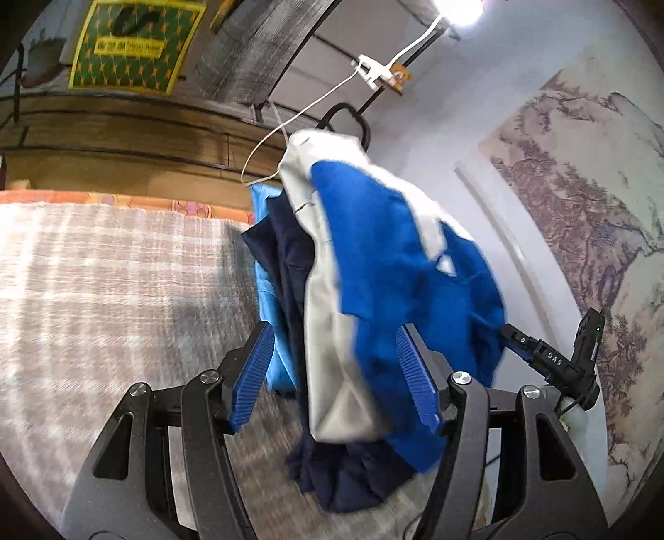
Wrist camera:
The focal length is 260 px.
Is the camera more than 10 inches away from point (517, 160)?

yep

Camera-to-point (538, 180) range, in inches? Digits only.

26.4

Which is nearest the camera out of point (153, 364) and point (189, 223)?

point (153, 364)

